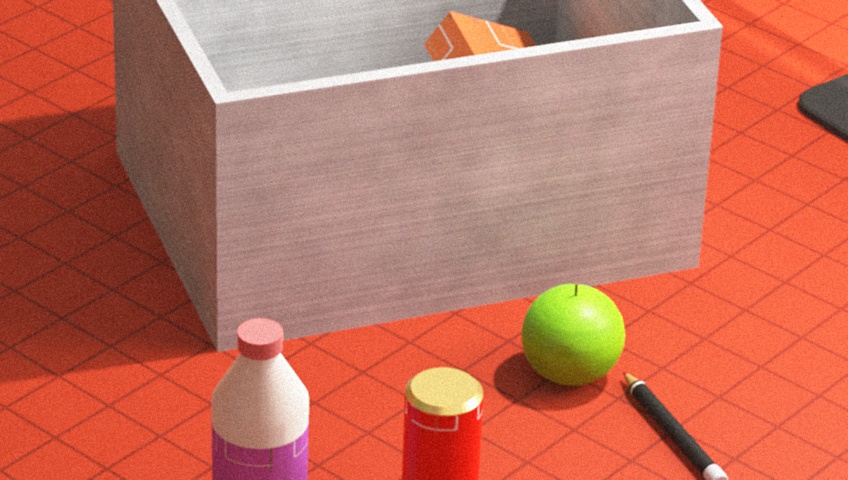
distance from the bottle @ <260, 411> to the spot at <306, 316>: 1.0 ft
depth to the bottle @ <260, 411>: 6.6 ft
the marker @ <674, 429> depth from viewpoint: 7.2 ft
